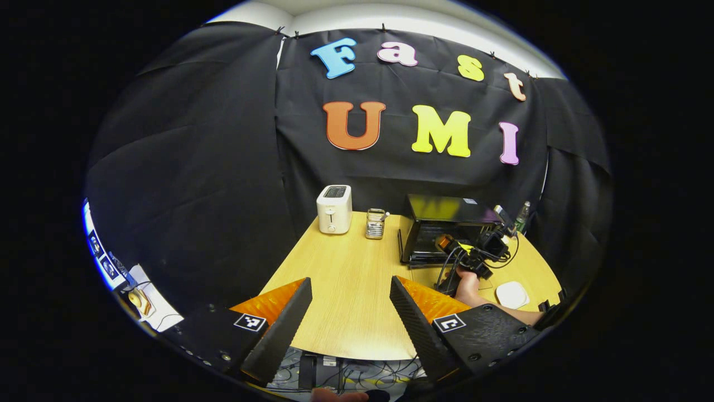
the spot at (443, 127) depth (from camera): 0.748 m
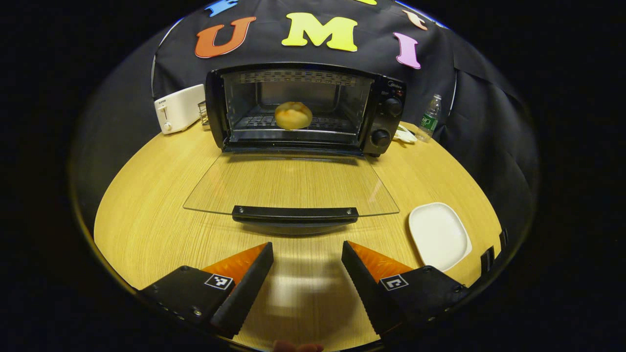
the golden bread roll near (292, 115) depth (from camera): 0.242 m
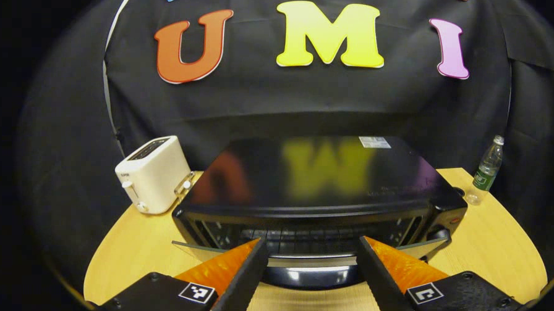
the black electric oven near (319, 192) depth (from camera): 0.183 m
